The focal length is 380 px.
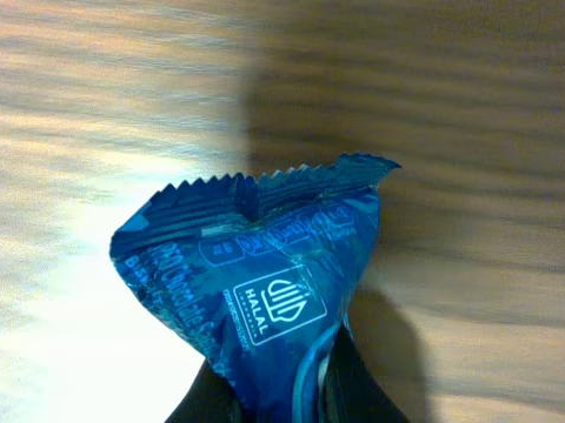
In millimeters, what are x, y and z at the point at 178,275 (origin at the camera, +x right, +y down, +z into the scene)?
(-20, 12, 73)

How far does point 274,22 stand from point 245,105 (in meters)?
0.020

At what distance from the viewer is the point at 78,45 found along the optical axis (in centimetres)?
9.3

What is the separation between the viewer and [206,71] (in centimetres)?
9.3

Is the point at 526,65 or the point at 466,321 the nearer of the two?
the point at 526,65

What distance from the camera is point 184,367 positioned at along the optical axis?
0.121m

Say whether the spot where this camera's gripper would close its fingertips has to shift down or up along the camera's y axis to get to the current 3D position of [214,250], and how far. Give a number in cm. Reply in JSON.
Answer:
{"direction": "up", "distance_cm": 2.7}

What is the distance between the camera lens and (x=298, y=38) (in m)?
0.090

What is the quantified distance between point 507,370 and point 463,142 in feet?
0.230

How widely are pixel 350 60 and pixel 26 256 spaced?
0.108 metres

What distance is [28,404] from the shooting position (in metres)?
0.130

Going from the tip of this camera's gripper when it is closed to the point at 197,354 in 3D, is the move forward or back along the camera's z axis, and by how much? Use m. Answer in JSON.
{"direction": "forward", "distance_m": 0.024}

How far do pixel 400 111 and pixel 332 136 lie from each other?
1.7 cm

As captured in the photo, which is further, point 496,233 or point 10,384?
point 10,384

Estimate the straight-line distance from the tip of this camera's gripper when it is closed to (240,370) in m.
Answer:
0.028

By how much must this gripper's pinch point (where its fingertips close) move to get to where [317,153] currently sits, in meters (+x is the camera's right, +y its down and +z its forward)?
(0.012, -0.049, 0.003)

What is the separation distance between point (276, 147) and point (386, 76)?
0.103 feet

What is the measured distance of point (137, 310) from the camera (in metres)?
0.116

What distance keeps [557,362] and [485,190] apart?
0.058 m

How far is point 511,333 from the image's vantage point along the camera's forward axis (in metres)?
0.110

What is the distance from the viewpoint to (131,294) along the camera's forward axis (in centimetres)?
11.4

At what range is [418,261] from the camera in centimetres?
10.5

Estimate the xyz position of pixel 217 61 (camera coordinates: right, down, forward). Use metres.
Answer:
(-0.016, -0.037, 0.093)

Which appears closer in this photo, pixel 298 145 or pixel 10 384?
pixel 298 145

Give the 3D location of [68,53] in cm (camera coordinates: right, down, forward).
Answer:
(-5.4, -4.0, 9.4)
